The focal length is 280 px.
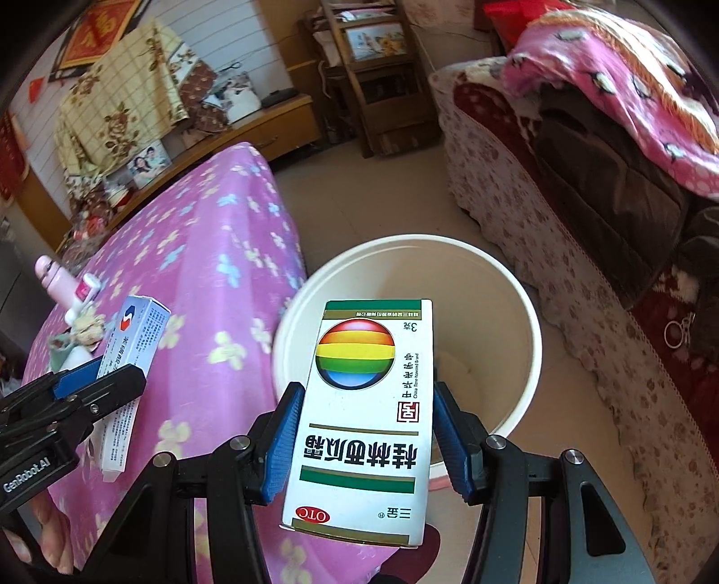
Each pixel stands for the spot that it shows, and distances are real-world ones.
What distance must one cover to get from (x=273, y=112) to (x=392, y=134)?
1.910 ft

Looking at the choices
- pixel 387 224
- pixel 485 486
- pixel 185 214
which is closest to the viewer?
pixel 485 486

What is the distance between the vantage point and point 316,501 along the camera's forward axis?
0.08m

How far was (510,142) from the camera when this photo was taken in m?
0.37

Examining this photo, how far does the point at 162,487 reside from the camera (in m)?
0.05

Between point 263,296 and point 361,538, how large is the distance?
0.969 ft

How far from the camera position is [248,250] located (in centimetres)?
33.3

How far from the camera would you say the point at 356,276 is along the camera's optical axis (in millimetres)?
346

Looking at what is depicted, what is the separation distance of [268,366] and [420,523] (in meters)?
0.21

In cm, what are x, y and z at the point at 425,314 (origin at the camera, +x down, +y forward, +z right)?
(-0.2, 11.9, 2.8)

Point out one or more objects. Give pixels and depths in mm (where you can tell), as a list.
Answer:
- bucket (530, 324): 221 mm
- pink bottle (59, 283)
- blue box (130, 355)

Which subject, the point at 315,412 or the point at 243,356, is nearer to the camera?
the point at 315,412

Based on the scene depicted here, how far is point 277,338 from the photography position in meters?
0.28

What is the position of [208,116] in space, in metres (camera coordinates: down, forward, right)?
(-1.046, 0.976, -0.792)

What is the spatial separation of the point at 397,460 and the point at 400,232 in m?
0.85

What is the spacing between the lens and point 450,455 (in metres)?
0.08

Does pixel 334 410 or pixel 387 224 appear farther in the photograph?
pixel 387 224

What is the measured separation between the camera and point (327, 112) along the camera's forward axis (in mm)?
1275
